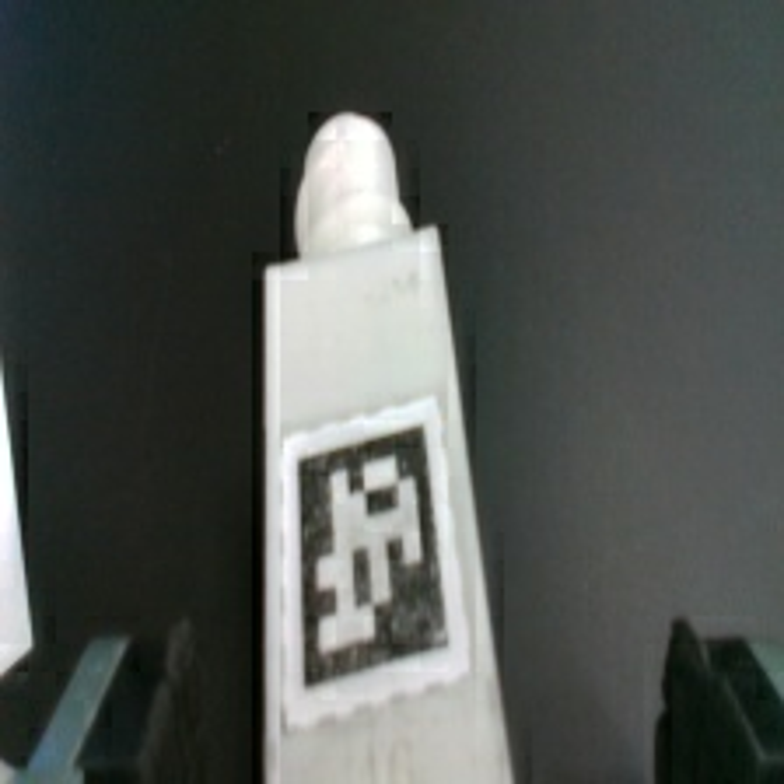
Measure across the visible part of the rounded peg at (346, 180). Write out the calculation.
True size ~ 2.0 cm
Edge pixels: (298, 191), (397, 169)
Size in pixels = sqrt((397 - 298)**2 + (191 - 169)**2) = 101 px
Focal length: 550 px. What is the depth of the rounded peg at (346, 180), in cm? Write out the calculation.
Depth = focal length * true size / size in pixels = 550 * 2.0 / 101 = 10.9 cm
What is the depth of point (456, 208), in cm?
13.8
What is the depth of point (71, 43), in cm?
16.9
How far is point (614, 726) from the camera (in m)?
0.10
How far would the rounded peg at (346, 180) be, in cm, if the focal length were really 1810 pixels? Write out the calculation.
Depth = focal length * true size / size in pixels = 1810 * 2.0 / 101 = 35.8 cm
